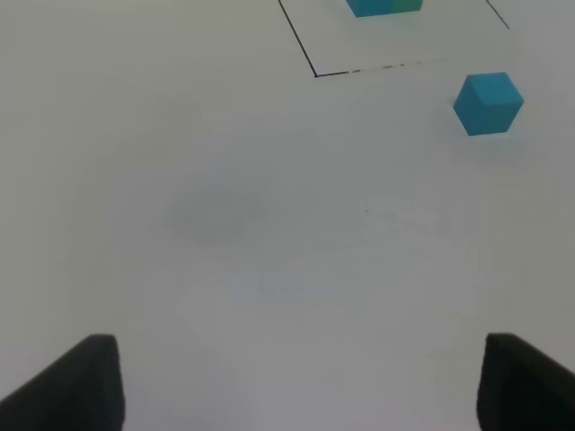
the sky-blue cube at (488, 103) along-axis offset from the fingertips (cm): 38.3
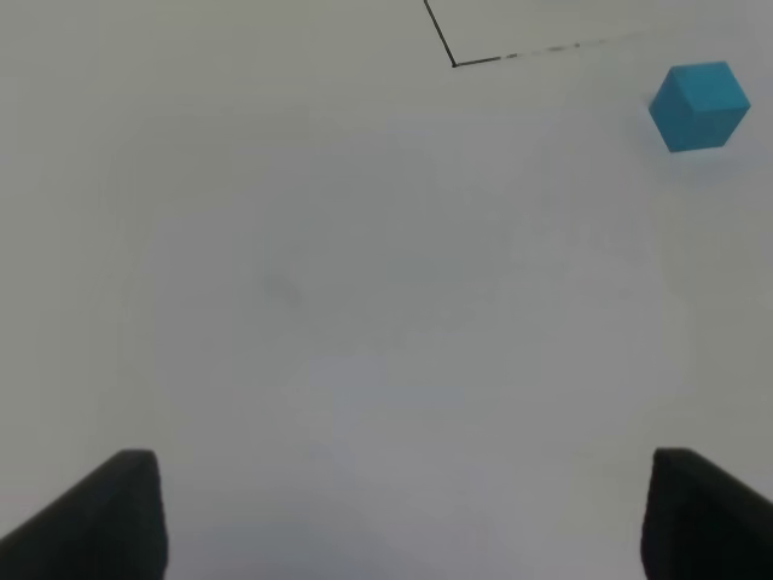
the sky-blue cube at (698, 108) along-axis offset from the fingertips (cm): 36.6
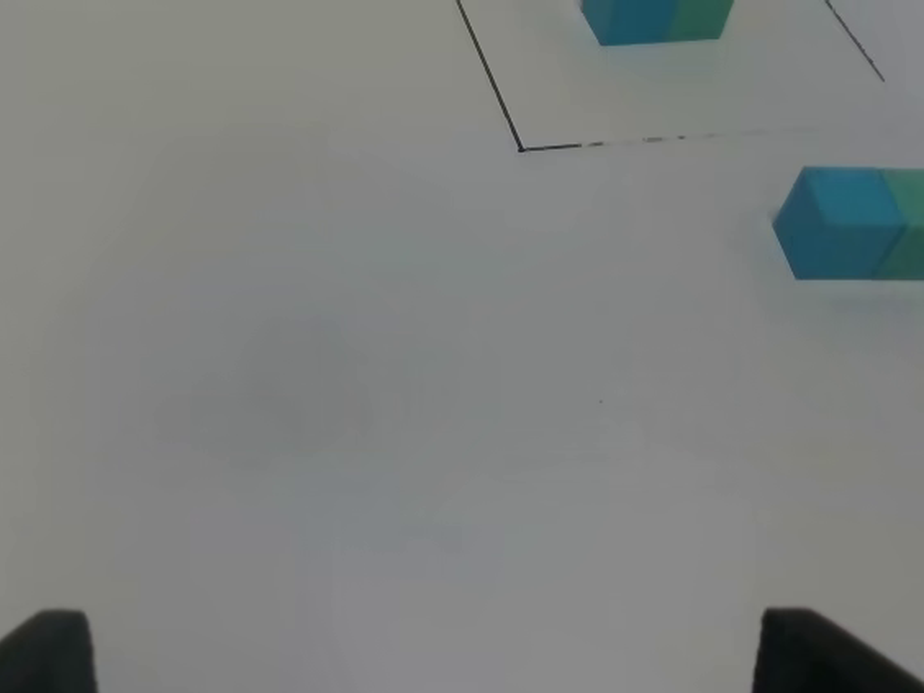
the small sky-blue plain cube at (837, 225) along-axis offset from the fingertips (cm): 36.9
